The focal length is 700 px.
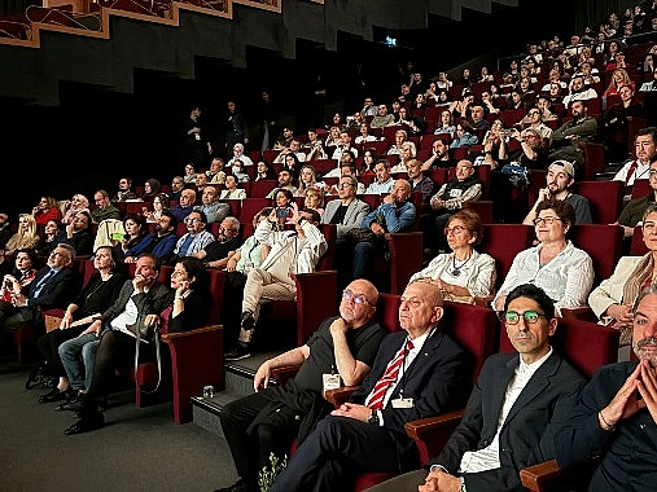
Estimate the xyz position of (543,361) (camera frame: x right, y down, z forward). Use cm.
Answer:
(41, 22, 133)

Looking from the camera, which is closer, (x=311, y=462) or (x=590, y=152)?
(x=311, y=462)

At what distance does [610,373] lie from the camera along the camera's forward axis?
1172mm

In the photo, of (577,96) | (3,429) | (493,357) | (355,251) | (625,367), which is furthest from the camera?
(577,96)

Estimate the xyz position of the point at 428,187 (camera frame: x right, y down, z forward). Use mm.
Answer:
(484, -286, 3364)

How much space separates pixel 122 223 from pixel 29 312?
3.00ft

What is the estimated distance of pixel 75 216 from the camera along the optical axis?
4088 mm

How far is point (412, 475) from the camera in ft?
4.46

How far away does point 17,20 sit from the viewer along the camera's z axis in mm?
5064

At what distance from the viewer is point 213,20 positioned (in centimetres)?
589

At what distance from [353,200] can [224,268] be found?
677 mm

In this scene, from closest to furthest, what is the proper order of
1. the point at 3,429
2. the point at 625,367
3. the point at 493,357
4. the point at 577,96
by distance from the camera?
the point at 625,367 → the point at 493,357 → the point at 3,429 → the point at 577,96

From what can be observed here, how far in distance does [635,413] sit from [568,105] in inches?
147

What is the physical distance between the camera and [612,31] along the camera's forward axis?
679 cm

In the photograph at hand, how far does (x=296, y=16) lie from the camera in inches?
250

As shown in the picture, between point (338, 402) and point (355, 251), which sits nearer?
point (338, 402)

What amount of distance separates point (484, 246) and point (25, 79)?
13.0 ft

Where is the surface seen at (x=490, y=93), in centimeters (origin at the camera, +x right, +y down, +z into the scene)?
(134, -126, 573)

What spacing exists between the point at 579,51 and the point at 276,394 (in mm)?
5646

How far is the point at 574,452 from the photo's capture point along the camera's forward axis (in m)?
1.14

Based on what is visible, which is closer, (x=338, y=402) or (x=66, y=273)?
(x=338, y=402)

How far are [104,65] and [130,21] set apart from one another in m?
0.44

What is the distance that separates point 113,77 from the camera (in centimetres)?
540
